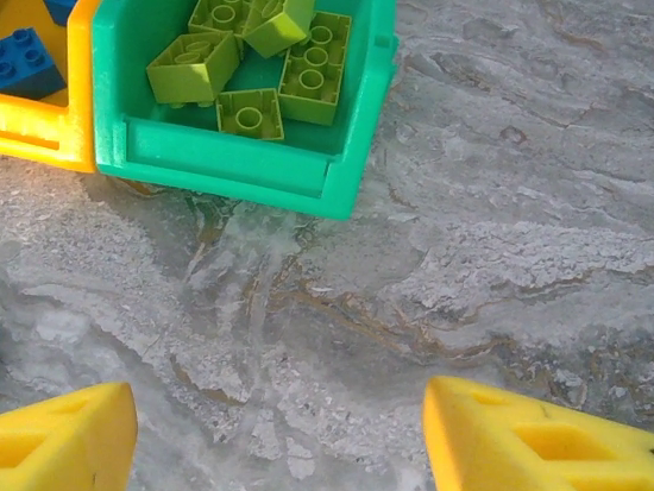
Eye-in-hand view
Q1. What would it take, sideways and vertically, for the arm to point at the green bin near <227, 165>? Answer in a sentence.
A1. It needs 2.2 centimeters to the left and 0.7 centimeters up.

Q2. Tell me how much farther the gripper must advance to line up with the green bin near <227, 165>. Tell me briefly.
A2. Approx. 13.2 centimeters.

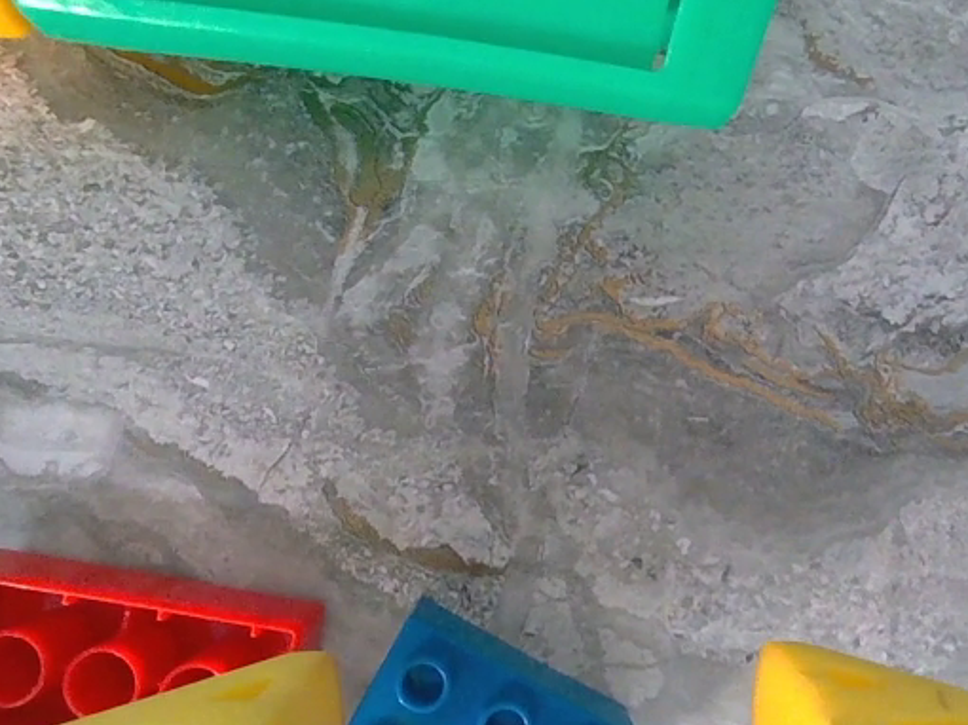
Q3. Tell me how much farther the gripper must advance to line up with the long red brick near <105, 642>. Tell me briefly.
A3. Approx. 2.9 centimeters.

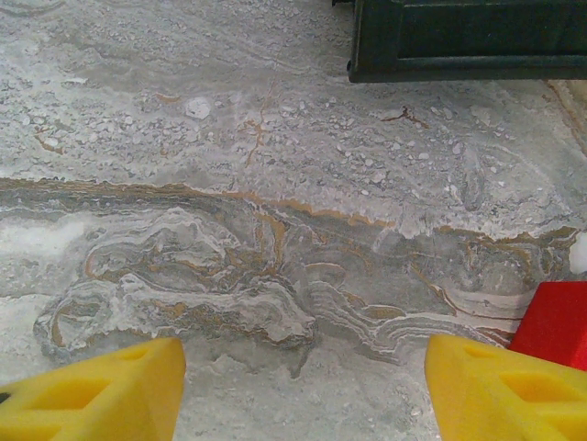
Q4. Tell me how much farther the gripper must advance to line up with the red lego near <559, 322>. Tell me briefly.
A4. Approx. 3.2 centimeters.

